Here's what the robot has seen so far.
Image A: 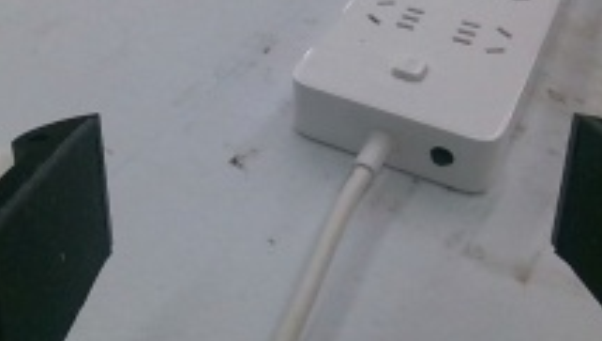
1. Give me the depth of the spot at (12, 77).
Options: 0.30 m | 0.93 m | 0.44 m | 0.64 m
0.30 m
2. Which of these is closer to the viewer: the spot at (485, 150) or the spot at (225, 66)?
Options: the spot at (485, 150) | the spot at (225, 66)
the spot at (485, 150)
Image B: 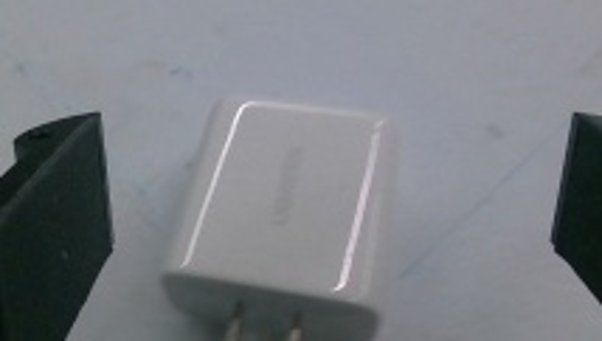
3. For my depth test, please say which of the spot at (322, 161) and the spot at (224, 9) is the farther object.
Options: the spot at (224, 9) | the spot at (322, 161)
the spot at (224, 9)
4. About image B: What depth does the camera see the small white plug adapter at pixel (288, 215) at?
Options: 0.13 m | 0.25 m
0.13 m
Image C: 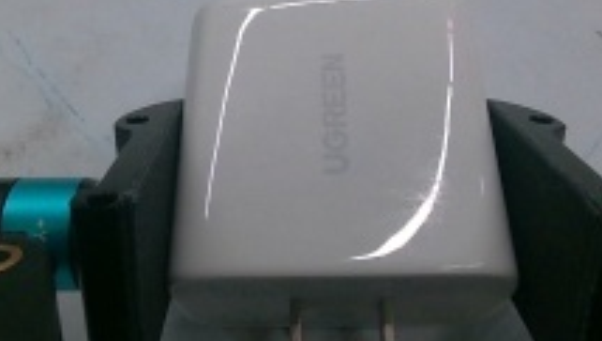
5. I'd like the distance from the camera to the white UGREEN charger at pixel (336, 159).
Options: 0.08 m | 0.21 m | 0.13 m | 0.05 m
0.08 m
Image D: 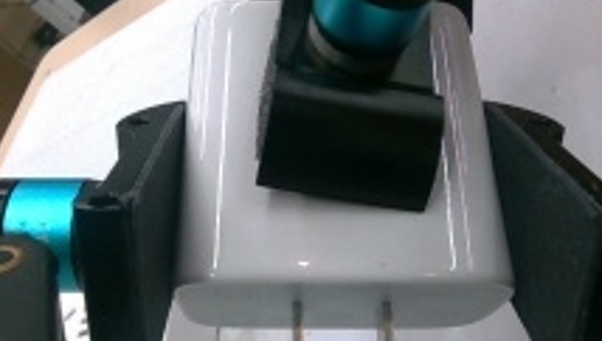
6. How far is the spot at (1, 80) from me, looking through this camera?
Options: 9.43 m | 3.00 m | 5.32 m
3.00 m
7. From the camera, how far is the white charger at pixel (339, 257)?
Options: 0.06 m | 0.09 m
0.09 m
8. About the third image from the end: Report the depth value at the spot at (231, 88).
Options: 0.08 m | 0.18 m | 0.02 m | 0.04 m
0.18 m
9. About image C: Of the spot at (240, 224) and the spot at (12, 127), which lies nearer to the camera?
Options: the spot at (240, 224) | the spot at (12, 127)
the spot at (240, 224)
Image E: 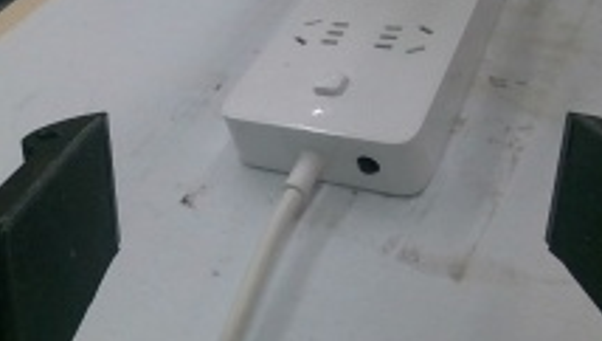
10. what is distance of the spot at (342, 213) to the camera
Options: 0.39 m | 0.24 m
0.24 m
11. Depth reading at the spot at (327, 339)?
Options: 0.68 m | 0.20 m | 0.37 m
0.20 m
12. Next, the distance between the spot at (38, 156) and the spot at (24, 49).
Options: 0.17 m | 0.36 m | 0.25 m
0.36 m
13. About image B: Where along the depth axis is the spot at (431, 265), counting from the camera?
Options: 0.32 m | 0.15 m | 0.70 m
0.15 m
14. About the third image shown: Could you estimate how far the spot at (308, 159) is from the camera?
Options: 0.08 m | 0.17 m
0.08 m
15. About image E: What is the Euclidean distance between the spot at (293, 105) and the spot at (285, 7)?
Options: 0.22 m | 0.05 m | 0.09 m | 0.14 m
0.14 m
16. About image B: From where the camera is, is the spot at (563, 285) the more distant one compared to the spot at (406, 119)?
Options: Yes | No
No
